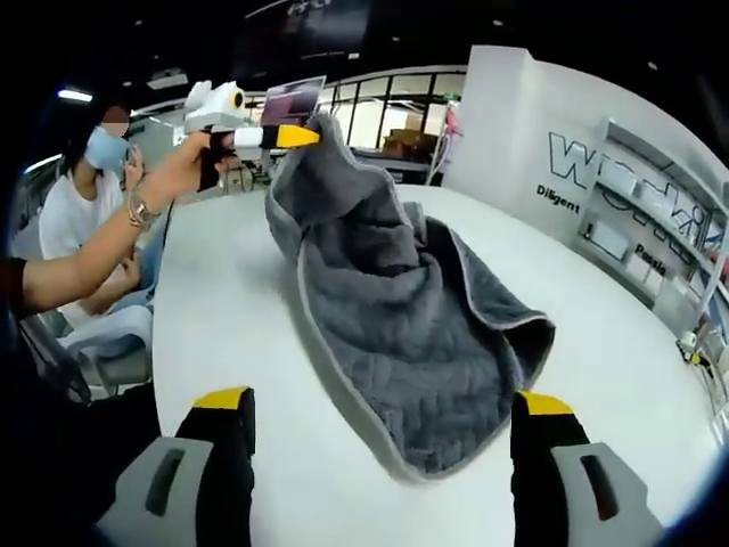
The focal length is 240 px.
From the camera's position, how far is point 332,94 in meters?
4.606

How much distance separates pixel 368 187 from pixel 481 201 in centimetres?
263.2

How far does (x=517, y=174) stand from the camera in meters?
2.097

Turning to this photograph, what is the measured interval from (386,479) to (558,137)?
2.928 metres

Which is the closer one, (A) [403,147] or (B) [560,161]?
(B) [560,161]

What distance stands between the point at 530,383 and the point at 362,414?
171mm

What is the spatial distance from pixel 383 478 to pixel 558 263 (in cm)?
70.5

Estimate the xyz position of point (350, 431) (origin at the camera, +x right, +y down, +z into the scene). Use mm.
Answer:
(-19, 107, 150)

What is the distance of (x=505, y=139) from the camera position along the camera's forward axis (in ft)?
6.576

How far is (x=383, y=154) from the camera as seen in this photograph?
2.577 meters

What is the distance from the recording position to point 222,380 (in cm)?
15.8

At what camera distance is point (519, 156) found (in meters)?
1.996

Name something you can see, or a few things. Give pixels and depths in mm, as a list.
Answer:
- white table [229,331]: 203 mm

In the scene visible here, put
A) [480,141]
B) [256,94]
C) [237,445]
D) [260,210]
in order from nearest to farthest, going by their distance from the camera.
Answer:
[237,445] → [260,210] → [480,141] → [256,94]

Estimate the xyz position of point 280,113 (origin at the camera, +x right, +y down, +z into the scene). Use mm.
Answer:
(-340, -600, 648)

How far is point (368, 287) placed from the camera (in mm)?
266

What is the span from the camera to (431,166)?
2.591m

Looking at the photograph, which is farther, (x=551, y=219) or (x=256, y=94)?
(x=256, y=94)
